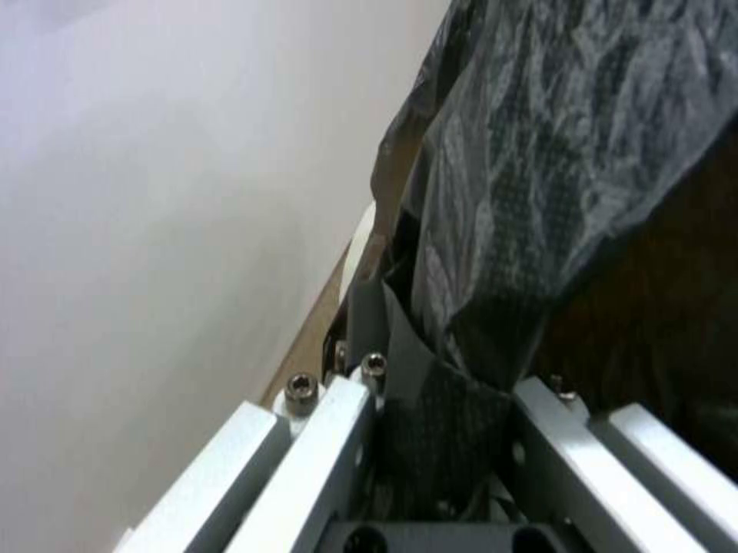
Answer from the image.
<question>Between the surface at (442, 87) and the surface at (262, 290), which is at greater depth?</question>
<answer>The surface at (262, 290).</answer>
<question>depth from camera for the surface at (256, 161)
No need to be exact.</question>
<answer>Approx. 39 cm.</answer>
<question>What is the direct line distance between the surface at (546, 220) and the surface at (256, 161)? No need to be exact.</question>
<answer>Approx. 36 cm.</answer>
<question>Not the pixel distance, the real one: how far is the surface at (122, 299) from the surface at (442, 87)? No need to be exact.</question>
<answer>Approx. 27 cm.</answer>
